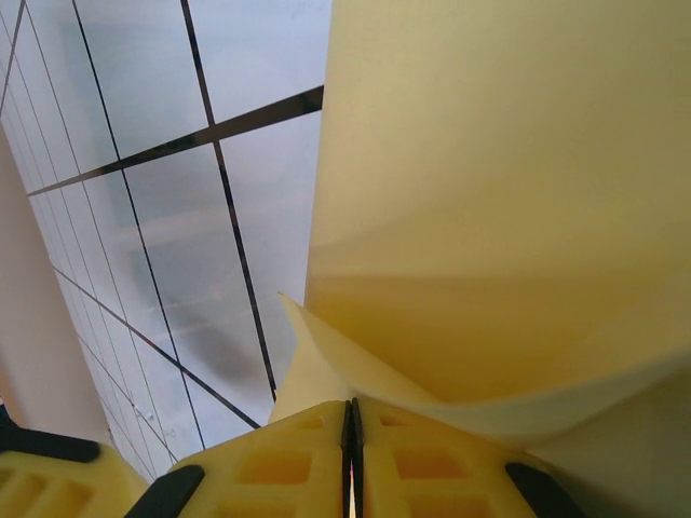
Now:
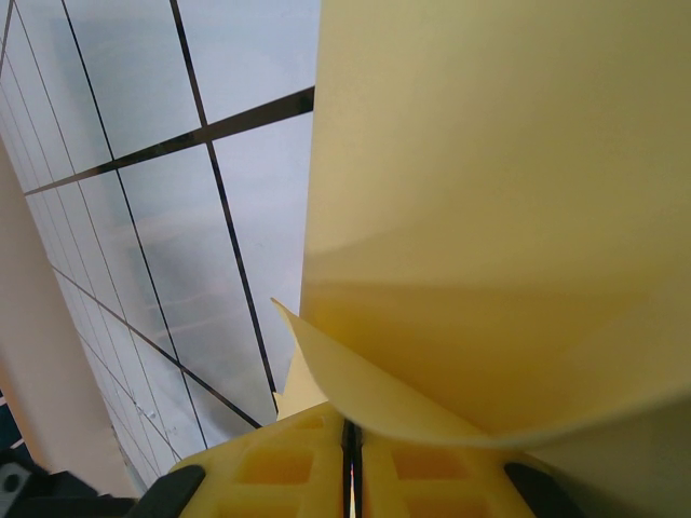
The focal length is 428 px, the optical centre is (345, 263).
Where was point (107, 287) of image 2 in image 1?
[109, 289]
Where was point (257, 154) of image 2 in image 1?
[264, 155]
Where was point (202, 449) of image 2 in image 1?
[200, 450]
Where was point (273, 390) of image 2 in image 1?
[274, 390]
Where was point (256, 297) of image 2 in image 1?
[259, 300]
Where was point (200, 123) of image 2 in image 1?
[207, 123]
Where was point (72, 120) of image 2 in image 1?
[80, 121]
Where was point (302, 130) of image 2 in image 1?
[308, 129]
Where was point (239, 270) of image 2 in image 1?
[243, 272]
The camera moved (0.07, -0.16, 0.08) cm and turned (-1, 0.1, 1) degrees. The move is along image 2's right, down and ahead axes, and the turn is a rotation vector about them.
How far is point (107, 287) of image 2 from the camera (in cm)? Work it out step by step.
In image 1: (109, 289)
Lens distortion: small
Without the rotation = (109, 289) rotated by (1, -0.1, -1) degrees = (109, 286)
Shift in x = 109 - 107 = 2 px, too small to triangulate
Depth by eye ~ 30.4 cm
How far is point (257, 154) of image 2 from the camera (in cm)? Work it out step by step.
In image 1: (264, 155)
Lens distortion: small
Without the rotation = (264, 155) rotated by (1, -0.1, -1) degrees = (261, 148)
Shift in y = 148 - 154 = -6 px, too small to triangulate
Depth by eye ~ 9.5 cm
